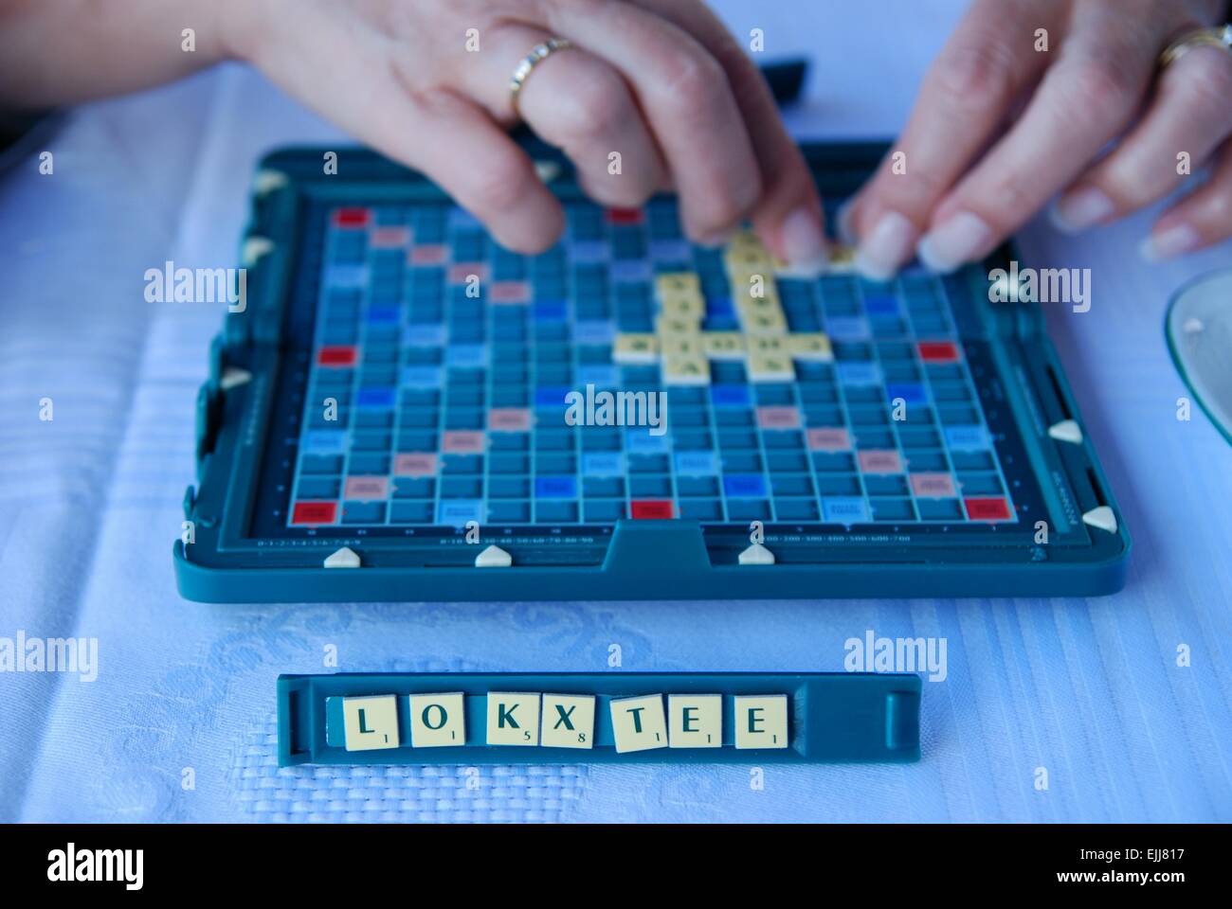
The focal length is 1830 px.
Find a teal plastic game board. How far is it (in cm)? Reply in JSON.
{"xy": [619, 412], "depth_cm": 43.4}
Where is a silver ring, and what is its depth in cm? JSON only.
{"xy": [531, 65], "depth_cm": 44.1}
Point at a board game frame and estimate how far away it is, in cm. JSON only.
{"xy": [625, 543], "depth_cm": 39.5}
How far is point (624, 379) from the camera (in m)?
0.443
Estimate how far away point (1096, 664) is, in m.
0.395
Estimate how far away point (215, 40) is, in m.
0.486
